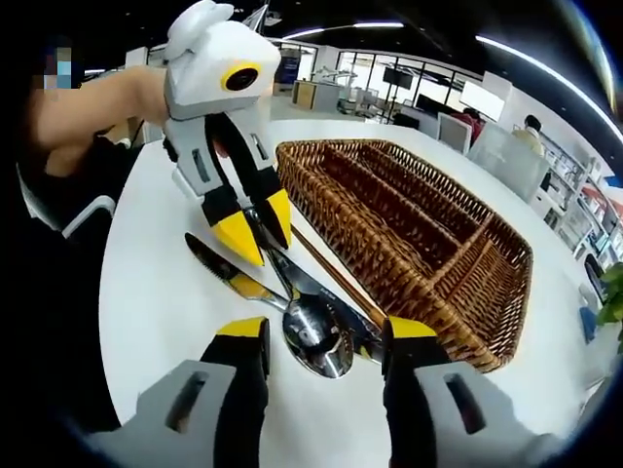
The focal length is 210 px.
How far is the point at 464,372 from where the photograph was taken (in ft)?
0.148

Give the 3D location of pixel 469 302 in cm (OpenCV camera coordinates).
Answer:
(15.8, 8.1, 16.8)

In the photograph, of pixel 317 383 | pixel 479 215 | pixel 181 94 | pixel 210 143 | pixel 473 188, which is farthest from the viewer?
pixel 473 188

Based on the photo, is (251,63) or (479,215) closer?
(251,63)

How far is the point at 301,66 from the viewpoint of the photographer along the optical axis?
4.622m

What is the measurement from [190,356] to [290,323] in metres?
0.083

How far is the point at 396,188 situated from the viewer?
1.031ft

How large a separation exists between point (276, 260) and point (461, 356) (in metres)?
0.174

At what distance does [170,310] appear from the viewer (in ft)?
0.407

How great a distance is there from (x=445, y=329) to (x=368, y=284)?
0.077 m

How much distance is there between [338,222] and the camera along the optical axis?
185 mm

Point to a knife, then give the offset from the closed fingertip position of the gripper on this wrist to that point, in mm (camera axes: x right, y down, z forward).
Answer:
(226, 272), offset (-95, -16, 36)

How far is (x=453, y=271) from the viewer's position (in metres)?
0.196

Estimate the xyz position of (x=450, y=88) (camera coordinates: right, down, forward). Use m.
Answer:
(3.113, -3.380, 3.424)

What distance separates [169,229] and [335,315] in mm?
196

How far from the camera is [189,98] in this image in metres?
0.089

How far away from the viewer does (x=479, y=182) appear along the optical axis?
51.5 centimetres

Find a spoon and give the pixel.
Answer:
(316, 336)

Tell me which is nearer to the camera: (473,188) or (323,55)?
(473,188)
